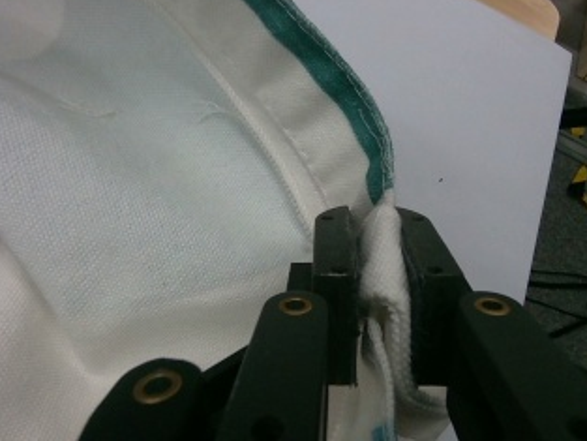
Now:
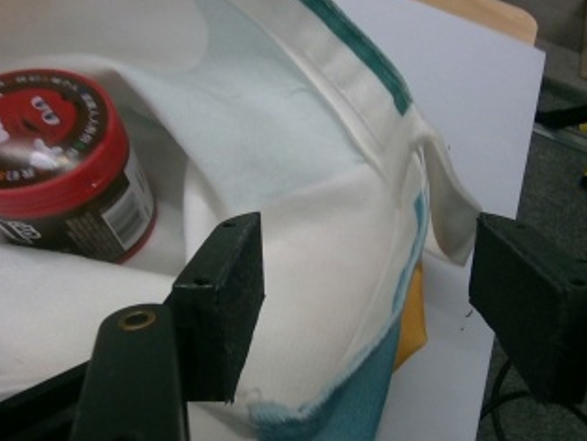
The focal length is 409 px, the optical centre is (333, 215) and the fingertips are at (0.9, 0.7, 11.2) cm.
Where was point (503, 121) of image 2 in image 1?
[523, 136]
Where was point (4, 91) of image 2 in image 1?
out of view
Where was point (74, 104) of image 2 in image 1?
out of view
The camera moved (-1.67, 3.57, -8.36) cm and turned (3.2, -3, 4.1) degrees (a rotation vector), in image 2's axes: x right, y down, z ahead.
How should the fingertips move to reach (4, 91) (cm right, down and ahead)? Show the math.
In image 1: out of view, so can't triangulate
Estimated depth ≈ 15.9 cm
Right of the camera = (x − centre x) × depth / focal length = (4 − 333) × 15.9 / 409 = -12.8 cm
Down from the camera = (y − centre y) × depth / focal length = (91 − 215) × 15.9 / 409 = -4.8 cm
Offset = (right, down, depth) − fingertips = (-12.8, -4.8, 15.9) − (0.9, 0.7, 11.2) = (-13.7, -5.5, 4.7) cm
Between the fingers? no
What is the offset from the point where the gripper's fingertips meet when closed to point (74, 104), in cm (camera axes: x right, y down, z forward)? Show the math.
In image 1: out of view, so can't triangulate
Estimated depth ≈ 16.0 cm
Right of the camera = (x − centre x) × depth / focal length = (74 − 333) × 16.0 / 409 = -10.1 cm
Down from the camera = (y − centre y) × depth / focal length = (104 − 215) × 16.0 / 409 = -4.3 cm
Offset = (right, down, depth) − fingertips = (-10.1, -4.3, 16.0) − (0.9, 0.7, 11.2) = (-11.0, -5.0, 4.8) cm
Between the fingers? no
